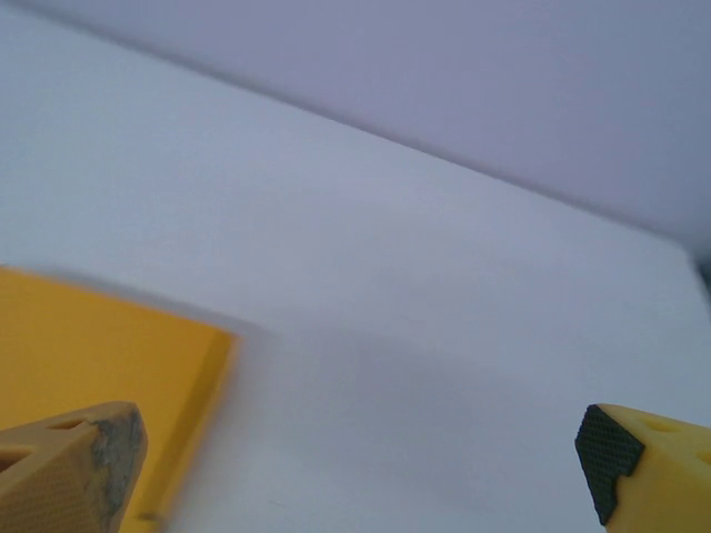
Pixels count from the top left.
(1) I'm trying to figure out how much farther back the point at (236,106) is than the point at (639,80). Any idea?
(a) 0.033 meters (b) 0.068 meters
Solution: (b) 0.068 meters
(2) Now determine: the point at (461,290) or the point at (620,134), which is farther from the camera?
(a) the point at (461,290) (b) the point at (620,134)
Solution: (b) the point at (620,134)
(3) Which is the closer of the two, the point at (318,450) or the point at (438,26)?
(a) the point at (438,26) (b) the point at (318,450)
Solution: (b) the point at (318,450)
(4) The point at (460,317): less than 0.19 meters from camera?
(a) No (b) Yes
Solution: (a) No
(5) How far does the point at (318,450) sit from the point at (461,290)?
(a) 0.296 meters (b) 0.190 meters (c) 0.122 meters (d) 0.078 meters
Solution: (b) 0.190 meters
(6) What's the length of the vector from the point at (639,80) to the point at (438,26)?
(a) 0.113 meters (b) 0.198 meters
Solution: (b) 0.198 meters
